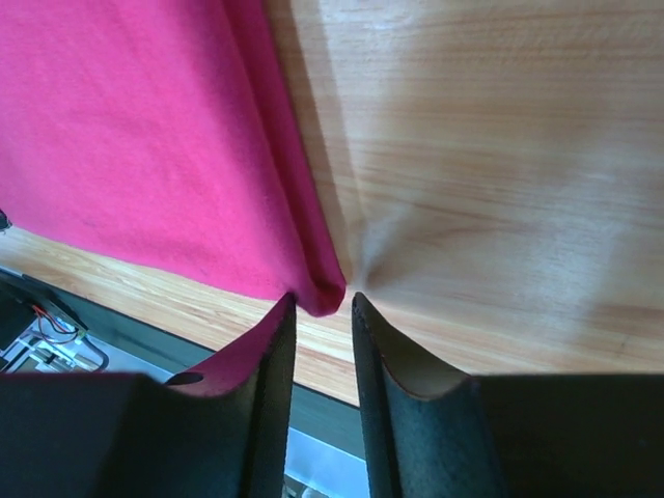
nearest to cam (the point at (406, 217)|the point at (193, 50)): point at (193, 50)
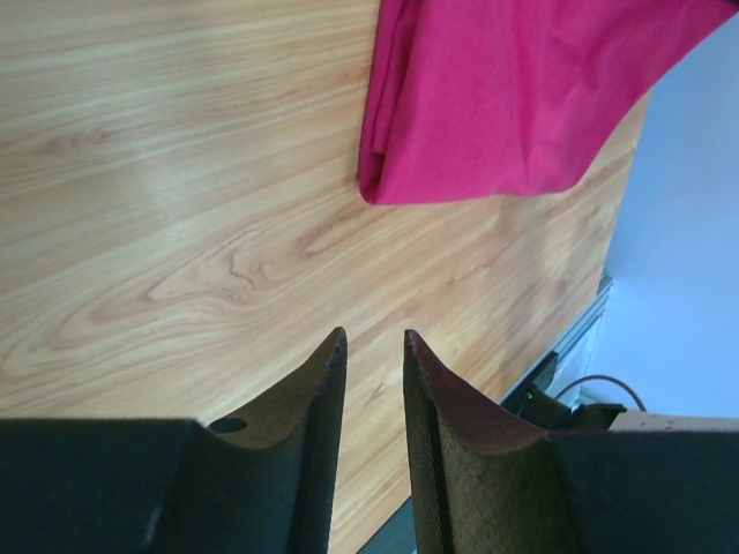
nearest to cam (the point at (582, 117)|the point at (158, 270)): point at (158, 270)
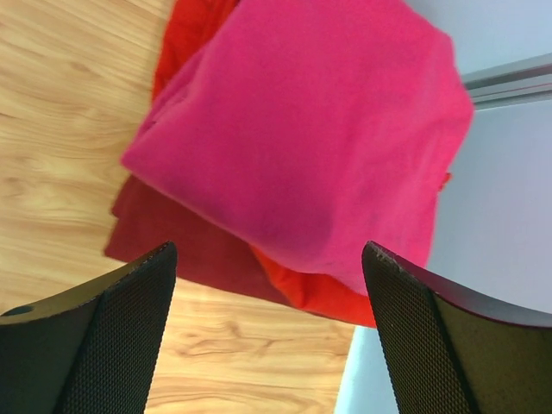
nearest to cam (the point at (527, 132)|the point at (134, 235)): point at (134, 235)
